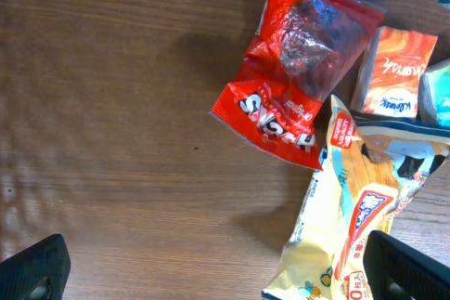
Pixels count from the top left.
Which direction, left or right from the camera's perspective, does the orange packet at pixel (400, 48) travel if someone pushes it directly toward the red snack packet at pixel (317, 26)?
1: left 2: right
1: left

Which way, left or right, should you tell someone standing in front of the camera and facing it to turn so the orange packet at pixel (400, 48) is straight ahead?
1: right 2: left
2: left

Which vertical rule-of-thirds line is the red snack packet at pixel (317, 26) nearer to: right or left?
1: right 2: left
1: right

